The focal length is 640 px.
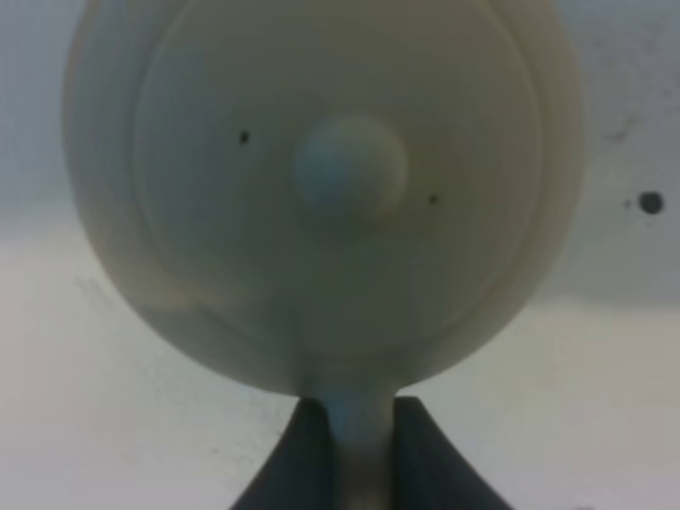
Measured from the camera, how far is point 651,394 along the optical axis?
186 mm

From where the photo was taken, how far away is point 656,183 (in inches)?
6.38

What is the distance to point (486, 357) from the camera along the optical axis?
0.605 feet

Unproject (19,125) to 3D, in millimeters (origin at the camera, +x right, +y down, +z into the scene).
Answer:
(-82, -32, 167)

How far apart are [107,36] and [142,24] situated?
11mm

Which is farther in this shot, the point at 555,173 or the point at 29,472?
the point at 29,472

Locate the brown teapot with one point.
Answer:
(320, 181)

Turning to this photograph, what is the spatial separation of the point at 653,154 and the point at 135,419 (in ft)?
0.539

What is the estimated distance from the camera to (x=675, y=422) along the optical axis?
0.619 ft

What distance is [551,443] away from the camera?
0.194 metres

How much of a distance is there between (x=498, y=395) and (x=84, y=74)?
141mm

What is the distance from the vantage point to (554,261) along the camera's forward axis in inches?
6.65

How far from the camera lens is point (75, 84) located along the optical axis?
16.0cm

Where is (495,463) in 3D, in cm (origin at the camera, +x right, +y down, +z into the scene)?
(4.8, 6.4, 19.8)

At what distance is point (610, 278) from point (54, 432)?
172 mm

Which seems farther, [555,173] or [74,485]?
[74,485]

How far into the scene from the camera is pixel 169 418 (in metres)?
0.200
